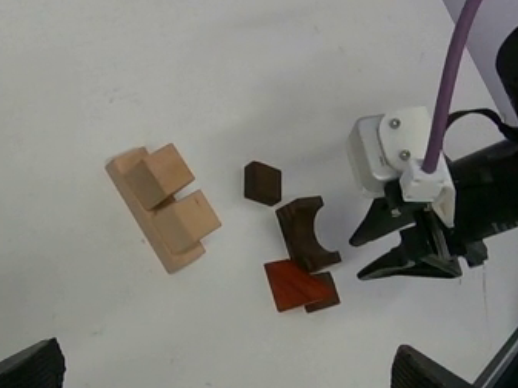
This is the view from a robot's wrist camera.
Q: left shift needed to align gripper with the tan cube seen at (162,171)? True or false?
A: true
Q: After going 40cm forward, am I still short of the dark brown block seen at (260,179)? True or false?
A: false
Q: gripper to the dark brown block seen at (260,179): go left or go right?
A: right
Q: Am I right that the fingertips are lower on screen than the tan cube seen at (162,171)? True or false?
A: true
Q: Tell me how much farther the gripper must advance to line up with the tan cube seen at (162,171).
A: 23cm
